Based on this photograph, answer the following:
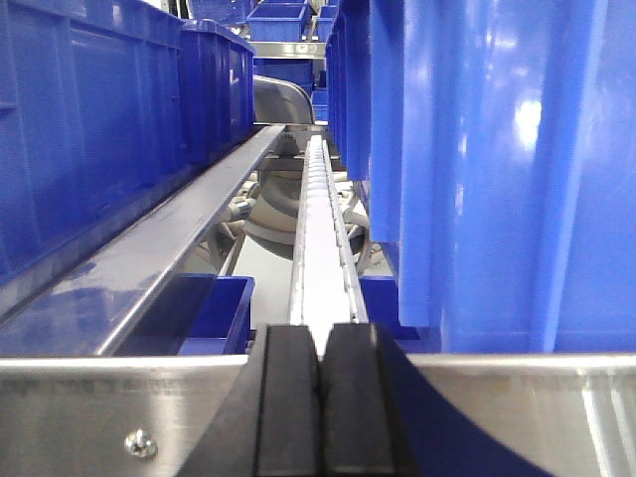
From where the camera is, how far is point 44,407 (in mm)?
176

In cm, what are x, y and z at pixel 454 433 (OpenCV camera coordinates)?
(2.0, 3.1, 7.2)

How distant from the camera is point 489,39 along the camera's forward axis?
15.8cm

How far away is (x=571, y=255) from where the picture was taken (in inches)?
7.07

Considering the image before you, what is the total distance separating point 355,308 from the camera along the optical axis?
244 millimetres

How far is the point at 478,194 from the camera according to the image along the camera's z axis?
0.17 meters

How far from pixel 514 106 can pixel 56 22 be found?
0.854 ft

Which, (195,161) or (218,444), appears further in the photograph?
(195,161)

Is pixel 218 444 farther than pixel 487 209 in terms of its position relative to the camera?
No

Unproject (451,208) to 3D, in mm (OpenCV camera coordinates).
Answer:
(49, -5, 180)

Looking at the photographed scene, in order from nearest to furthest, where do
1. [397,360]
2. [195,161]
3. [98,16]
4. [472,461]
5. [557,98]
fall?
[472,461], [397,360], [557,98], [98,16], [195,161]

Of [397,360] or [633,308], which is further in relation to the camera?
[633,308]

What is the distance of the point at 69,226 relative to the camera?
31.1cm

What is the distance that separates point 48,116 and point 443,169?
233 mm

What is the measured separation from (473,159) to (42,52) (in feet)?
0.80

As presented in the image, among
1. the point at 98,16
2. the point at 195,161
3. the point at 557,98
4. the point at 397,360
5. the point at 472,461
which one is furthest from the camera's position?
the point at 195,161

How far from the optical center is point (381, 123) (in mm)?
282

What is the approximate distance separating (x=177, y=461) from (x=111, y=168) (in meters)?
0.27

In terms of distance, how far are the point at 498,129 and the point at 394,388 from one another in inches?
4.46

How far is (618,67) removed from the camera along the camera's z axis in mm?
161

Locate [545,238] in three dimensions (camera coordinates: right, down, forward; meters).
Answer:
(0.080, 0.006, 0.173)

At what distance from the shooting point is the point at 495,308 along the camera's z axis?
18.7 cm

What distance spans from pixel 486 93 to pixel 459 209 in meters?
0.04
